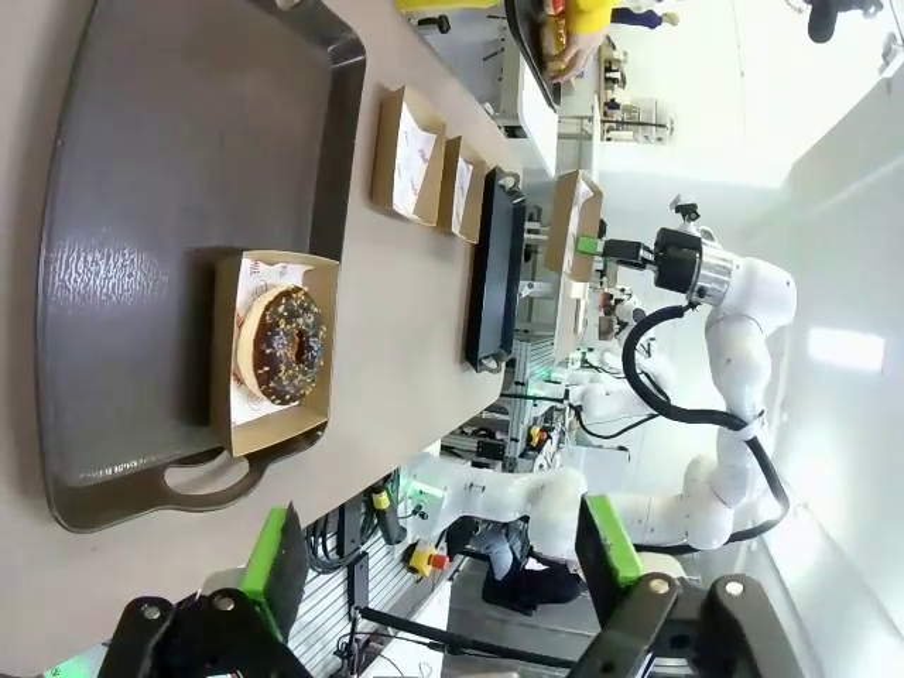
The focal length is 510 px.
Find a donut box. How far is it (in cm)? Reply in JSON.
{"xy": [249, 420], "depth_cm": 38.2}
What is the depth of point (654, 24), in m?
4.15
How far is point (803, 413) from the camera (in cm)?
269.7
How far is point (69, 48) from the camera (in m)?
0.19
